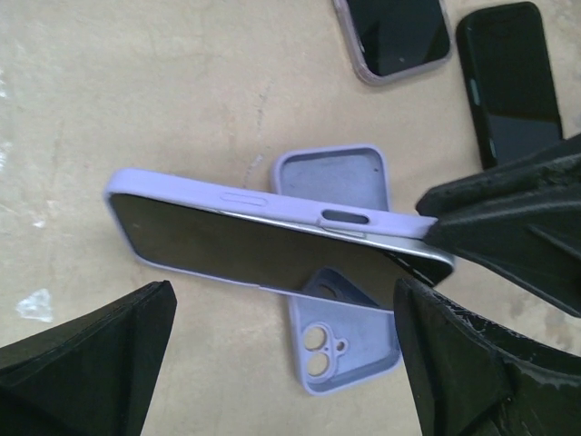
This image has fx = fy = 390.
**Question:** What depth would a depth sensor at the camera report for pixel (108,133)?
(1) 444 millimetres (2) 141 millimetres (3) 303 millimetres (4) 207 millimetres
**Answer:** 4

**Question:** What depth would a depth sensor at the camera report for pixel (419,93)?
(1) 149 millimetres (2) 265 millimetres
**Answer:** 2

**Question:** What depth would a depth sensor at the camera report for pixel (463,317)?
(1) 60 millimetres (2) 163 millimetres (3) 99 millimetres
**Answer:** 3

